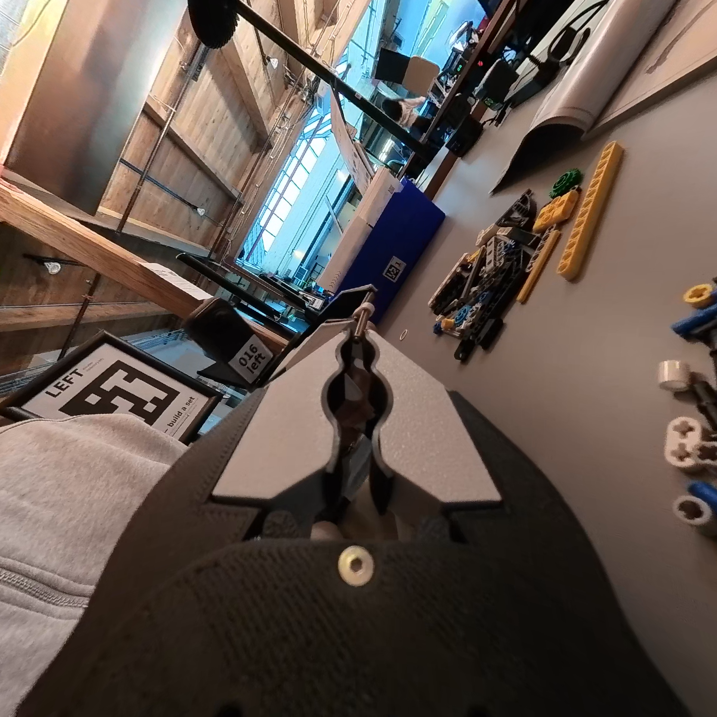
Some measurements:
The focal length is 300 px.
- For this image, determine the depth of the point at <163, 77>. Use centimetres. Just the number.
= 304.9
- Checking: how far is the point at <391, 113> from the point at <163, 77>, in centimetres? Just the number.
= 239.2
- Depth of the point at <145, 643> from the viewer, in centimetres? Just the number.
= 4.2
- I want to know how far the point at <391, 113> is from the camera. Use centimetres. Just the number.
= 271.2
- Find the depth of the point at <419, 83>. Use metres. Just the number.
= 2.370
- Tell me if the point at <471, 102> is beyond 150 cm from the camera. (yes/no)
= yes
